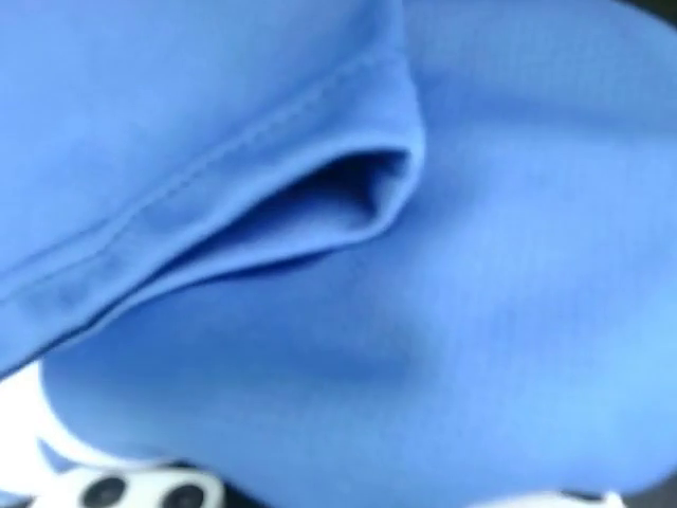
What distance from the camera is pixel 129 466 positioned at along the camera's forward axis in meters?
0.076

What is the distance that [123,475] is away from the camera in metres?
0.075

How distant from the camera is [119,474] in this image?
0.245ft
